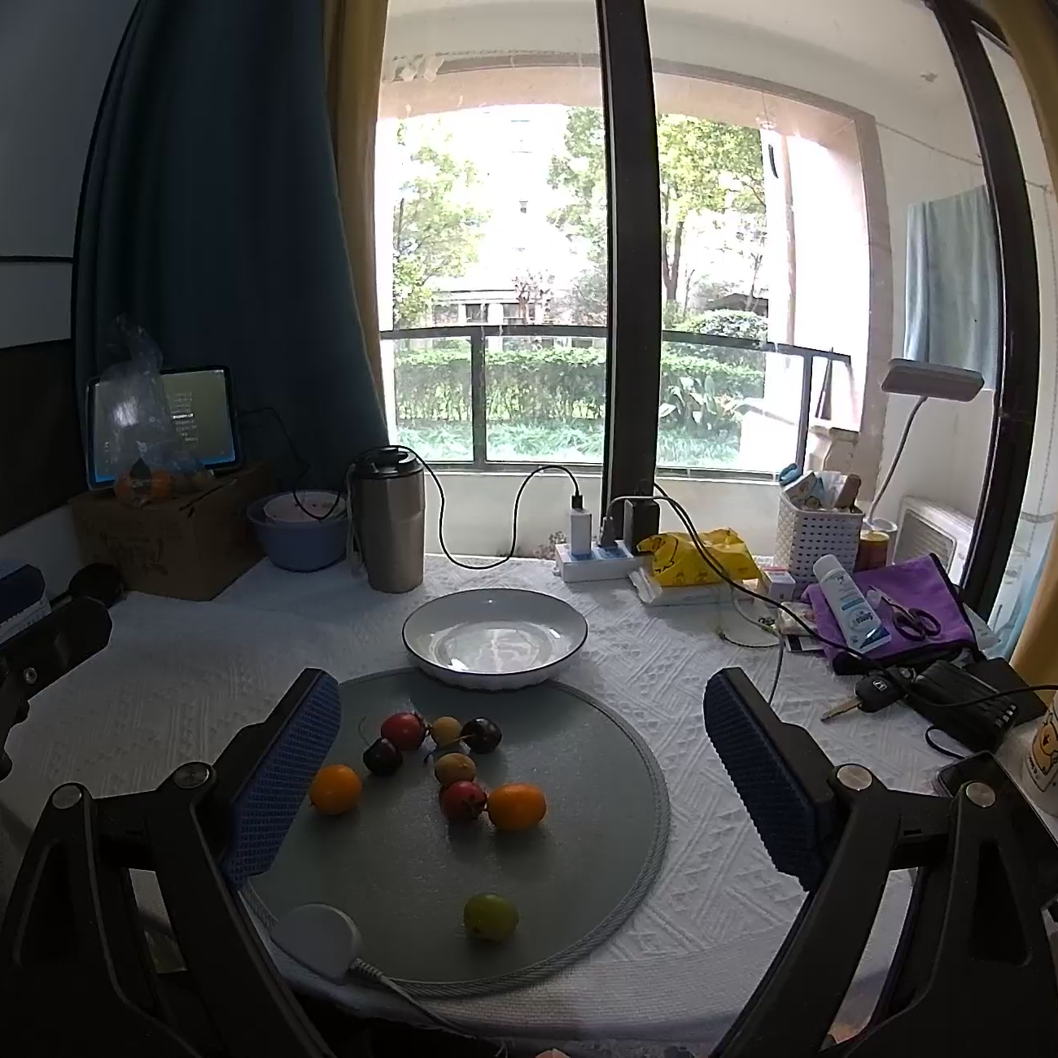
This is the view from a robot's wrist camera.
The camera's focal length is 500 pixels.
(1) After mirroring the image top-to-bottom, is the purple cloth seen at <920, 603> on the left or right side?
Solution: right
(2) Which way should the gripper drift, left or right, to steer clear of the purple cloth seen at <920, 603>?
Solution: left
